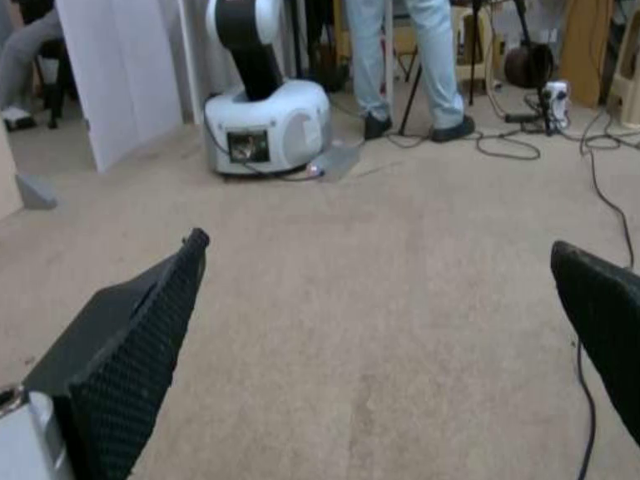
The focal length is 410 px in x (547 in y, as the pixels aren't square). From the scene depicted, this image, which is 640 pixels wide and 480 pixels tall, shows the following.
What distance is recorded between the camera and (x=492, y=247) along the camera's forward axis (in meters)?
1.101

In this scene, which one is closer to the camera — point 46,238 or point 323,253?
point 323,253

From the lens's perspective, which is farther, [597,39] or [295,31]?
[295,31]

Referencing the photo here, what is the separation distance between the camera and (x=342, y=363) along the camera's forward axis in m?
0.815

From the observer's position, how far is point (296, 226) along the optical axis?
4.373 ft

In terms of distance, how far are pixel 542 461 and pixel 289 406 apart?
0.423 meters

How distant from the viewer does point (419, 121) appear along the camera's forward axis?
216.7 cm

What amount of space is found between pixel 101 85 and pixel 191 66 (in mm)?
567

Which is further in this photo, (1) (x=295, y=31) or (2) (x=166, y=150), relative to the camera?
(1) (x=295, y=31)

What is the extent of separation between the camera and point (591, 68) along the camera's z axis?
2.104m

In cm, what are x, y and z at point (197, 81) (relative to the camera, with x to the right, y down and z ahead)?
(-72.0, -70.5, 252.7)

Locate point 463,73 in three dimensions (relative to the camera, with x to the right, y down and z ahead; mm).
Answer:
(871, -750, 2437)

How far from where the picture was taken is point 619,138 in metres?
1.701

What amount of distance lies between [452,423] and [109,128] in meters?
1.948

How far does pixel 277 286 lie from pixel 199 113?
5.621 ft

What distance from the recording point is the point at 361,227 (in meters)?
1.278

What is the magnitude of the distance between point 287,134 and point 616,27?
1.736 m

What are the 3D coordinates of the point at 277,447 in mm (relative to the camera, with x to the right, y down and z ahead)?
(-69, 259, 677)

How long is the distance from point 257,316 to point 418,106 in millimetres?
1777

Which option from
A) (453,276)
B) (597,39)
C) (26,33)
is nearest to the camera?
(453,276)

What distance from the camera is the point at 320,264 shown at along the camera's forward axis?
113.5cm

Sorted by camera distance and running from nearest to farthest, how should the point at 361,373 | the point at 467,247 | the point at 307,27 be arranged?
the point at 361,373 → the point at 467,247 → the point at 307,27

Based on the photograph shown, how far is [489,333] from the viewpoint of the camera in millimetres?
827
